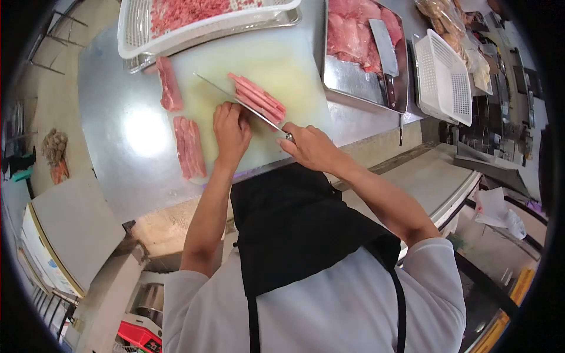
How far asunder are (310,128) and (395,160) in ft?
5.00

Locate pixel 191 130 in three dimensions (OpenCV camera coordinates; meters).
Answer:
(-0.191, -0.091, 0.367)

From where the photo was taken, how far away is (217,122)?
354mm

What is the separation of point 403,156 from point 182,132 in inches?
72.78

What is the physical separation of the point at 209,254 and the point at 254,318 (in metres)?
0.22

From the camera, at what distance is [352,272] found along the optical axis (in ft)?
0.60

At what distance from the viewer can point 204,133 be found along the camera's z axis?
401 millimetres

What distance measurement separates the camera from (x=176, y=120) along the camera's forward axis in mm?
345

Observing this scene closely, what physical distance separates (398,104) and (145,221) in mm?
1904

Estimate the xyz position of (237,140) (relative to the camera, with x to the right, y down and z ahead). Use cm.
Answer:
(-8.0, -6.3, 36.3)

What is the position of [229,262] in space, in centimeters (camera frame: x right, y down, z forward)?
(-7.4, 14.4, 25.2)

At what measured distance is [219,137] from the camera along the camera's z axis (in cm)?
36.0

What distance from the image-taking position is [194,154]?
37.9 cm

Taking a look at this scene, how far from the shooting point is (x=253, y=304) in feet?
0.52

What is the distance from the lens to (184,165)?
0.38 meters

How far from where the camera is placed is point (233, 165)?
376 millimetres

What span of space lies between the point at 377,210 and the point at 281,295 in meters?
0.24
